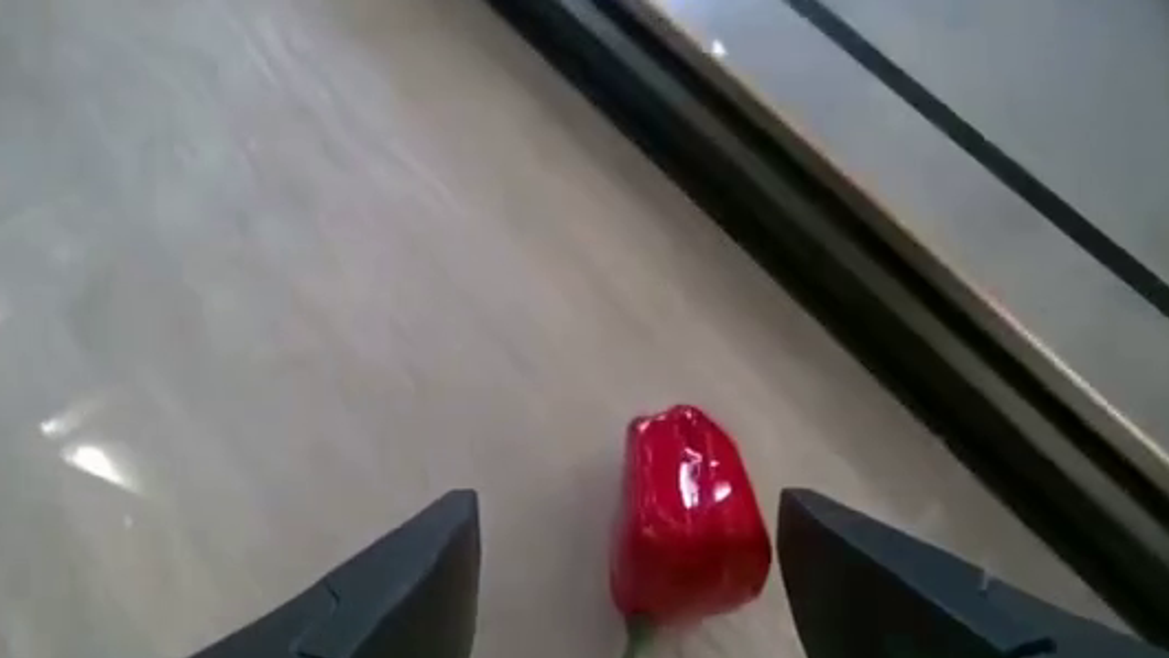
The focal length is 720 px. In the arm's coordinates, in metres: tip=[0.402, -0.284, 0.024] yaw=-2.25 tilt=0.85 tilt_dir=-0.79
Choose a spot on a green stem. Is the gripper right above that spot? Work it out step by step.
Green stem: at (637, 626)
Where the gripper would land: (636, 528)
Gap right in the image ≈ 0.004 m
Gap up in the image ≈ -0.011 m
Image right, in the arm's axes = (cos(yaw), sin(yaw)) = (cos(-2.25), sin(-2.25)) = (-0.628, -0.778)
Image up, in the arm's axes = (-sin(yaw), cos(yaw)) = (0.778, -0.628)
Move = gap right * image right + gap up * image up = 0.004 * (-0.628, -0.778) + (-0.011) * (0.778, -0.628) = (-0.011, 0.004) m
Target = tip + move = (0.402, -0.284) + (-0.011, 0.004) = (0.391, -0.280) m
Length of the move = sqrt((-0.011)^2 + 0.004^2) = 0.012 m
Lined up (within 0.02 m)? 0.012 < 0.02, so yes
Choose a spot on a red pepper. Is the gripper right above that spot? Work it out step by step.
Red pepper: at (690, 562)
Where the gripper would land: (636, 528)
Gap right in the image ≈ 0.008 m
Gap up in the image ≈ -0.005 m
Image right, in the arm's axes = (cos(yaw), sin(yaw)) = (cos(-2.25), sin(-2.25)) = (-0.628, -0.778)
Image up, in the arm's axes = (-sin(yaw), cos(yaw)) = (0.778, -0.628)
Move = gap right * image right + gap up * image up = 0.008 * (-0.628, -0.778) + (-0.005) * (0.778, -0.628) = (-0.009, -0.003) m
Target = tip + move = (0.402, -0.284) + (-0.009, -0.003) = (0.393, -0.287) m
Length of the move = sqrt((-0.009)^2 + (-0.003)^2) = 0.009 m
Lined up (within 0.02 m)? 0.009 < 0.02, so yes
